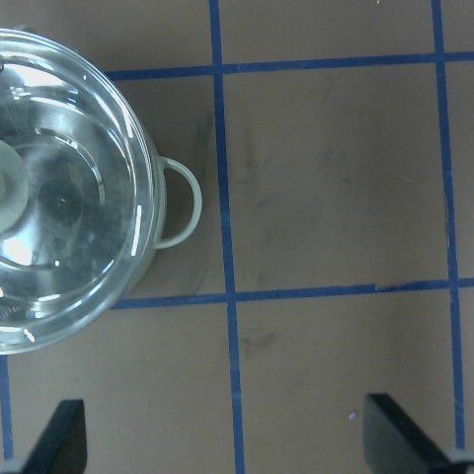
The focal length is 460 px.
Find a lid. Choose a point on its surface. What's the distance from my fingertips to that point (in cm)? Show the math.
Where the fingertips would meet: pixel (221, 405), depth: about 16.0 cm
Lid: pixel (56, 227), depth: about 40.8 cm
Forward = object depth - fingertip depth = 40.8 - 16.0 = 24.8 cm
Right of the fingertips: about -13.1 cm
Down from the fingertips: about -6.6 cm
Total distance = sqrt(forward^2 + right^2 + down^2) = sqrt(24.8^2 + (-13.1)^2 + (-6.6)^2) = 28.8 cm
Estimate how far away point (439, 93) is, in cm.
47.7
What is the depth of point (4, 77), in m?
0.375
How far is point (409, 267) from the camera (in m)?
0.481
